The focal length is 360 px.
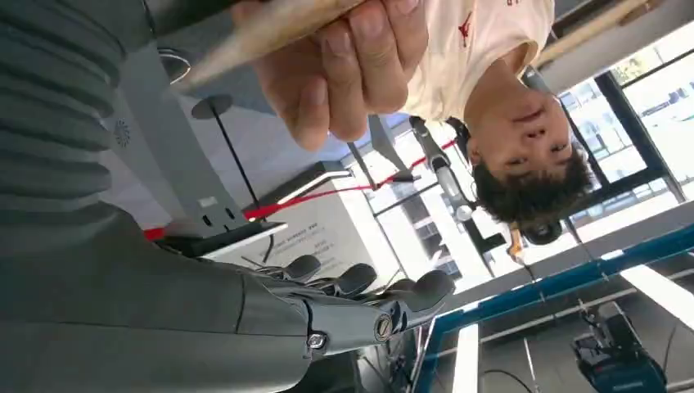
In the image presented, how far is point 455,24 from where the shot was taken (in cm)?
66.6

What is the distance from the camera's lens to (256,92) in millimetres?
2669

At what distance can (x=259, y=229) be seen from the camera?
1.272 metres

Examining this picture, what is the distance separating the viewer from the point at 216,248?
1111mm

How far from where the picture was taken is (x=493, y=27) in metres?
0.722

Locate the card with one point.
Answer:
(261, 29)

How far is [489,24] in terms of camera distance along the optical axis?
717 millimetres

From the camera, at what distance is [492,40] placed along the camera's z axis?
0.722 meters
